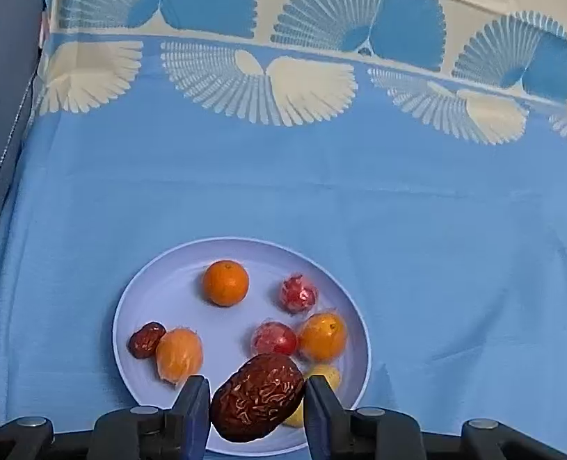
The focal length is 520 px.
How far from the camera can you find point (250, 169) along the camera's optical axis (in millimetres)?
564

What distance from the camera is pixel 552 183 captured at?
0.664 m

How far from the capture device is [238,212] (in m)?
0.515

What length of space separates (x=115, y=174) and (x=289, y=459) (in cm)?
33.6

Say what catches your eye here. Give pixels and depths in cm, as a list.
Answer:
- small dark date [146,341]: 36.5 cm
- large wrinkled red-brown date [259,404]: 13.7 cm
- pale blue plate [149,299]: 40.6 cm

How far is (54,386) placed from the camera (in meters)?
0.341

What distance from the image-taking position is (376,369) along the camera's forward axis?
0.409 meters

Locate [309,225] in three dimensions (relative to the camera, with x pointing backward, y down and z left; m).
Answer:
(-0.521, -0.005, -0.027)

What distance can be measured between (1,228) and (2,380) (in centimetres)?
16.2

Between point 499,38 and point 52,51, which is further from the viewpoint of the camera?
point 499,38

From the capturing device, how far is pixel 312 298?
42.8cm

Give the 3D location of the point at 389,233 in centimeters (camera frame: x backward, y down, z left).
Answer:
(-53.4, 0.3, -11.0)

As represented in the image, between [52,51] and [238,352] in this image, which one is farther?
[52,51]

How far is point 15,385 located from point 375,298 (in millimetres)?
318

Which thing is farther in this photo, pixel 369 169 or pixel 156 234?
pixel 369 169

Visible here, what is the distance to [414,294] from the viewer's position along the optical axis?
48.0 centimetres

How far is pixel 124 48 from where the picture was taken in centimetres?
64.2

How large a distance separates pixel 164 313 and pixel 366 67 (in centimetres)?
51.2
